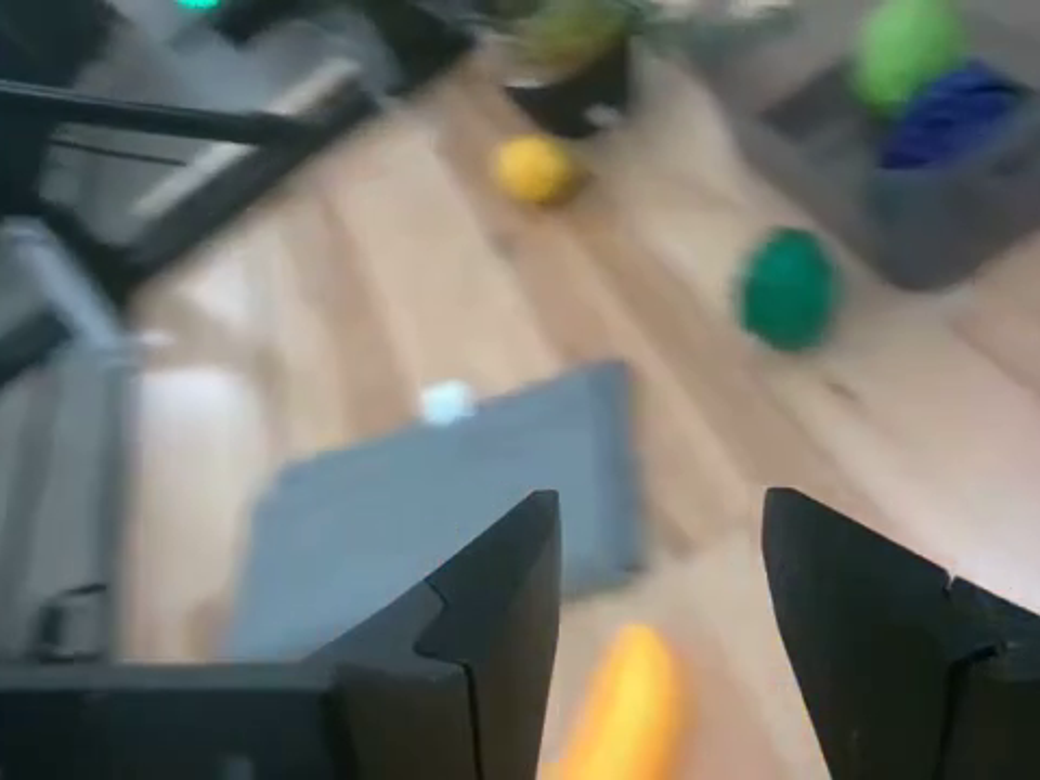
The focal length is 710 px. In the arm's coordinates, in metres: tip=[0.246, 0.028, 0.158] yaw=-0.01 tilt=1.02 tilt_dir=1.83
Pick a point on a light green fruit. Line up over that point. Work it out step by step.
Light green fruit: at (913, 33)
Spot straight below the gripper: (828, 715)
Gap right in the image ≈ 0.099 m
Gap up in the image ≈ 0.290 m
Image right, in the arm's axes = (cos(yaw), sin(yaw)) = (cos(-0.01), sin(-0.01)) = (1.000, -0.010)
Image up, in the arm's axes = (-sin(yaw), cos(yaw)) = (0.010, 1.000)
Move = gap right × image right + gap up × image up = 0.099 × (1.000, -0.010) + 0.290 × (0.010, 1.000) = (0.102, 0.289) m
Target = tip + move = (0.246, 0.028) + (0.102, 0.289) = (0.348, 0.317) m
Length of the move = √(0.102² + 0.289²) = 0.306 m
Lined up before moving (within 0.02 m)? 0.306 ≥ 0.02, so no
